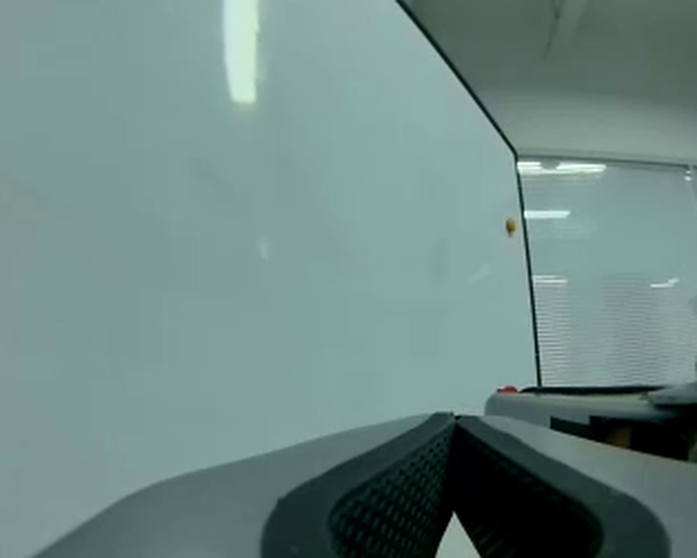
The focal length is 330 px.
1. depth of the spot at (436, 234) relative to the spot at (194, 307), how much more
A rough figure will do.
7 inches
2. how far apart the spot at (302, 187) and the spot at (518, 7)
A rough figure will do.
106 inches
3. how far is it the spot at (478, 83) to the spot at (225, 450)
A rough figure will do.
92 inches
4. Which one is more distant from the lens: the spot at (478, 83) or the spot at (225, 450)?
the spot at (478, 83)
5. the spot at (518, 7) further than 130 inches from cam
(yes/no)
no
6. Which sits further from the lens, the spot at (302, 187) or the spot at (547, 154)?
the spot at (547, 154)
